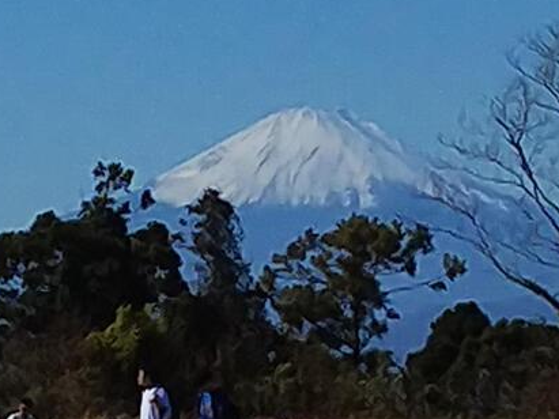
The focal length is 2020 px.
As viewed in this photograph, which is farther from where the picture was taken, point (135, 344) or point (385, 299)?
point (385, 299)

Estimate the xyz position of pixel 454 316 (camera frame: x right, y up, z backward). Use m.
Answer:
(4.22, -2.57, -48.80)

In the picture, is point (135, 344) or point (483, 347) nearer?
point (135, 344)

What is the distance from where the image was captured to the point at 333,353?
48364 mm

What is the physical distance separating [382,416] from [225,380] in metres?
4.71

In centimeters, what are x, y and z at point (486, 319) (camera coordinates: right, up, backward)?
(502, -266, -4921)

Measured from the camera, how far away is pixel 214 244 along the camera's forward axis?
51957mm

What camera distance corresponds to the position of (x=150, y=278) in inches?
1946

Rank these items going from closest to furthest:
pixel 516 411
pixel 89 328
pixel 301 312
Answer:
pixel 516 411 < pixel 89 328 < pixel 301 312

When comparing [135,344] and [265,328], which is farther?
[265,328]

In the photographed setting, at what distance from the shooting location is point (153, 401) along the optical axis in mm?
22824

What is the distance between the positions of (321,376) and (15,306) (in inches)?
406

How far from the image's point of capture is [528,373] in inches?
1577

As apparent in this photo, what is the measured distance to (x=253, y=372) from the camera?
42177 mm

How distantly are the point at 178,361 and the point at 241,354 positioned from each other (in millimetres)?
5398

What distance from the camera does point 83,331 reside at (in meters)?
39.0

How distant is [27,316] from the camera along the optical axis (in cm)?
4591

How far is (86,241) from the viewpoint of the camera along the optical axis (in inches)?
1868

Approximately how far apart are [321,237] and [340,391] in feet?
42.8

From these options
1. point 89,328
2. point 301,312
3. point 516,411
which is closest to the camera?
point 516,411

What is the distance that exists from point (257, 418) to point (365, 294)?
15.1 m

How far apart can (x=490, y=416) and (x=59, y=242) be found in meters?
15.6

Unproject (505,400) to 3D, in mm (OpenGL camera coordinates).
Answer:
(4033, -3412, -36259)
